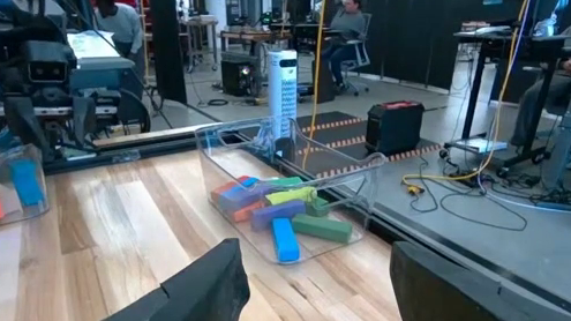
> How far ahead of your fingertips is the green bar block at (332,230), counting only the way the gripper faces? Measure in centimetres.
33.5 cm along the approach axis.
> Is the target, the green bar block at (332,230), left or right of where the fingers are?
Hmm, right.
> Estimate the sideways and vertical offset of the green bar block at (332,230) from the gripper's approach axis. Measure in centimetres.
Shift 4.9 cm to the right and 16.1 cm down.
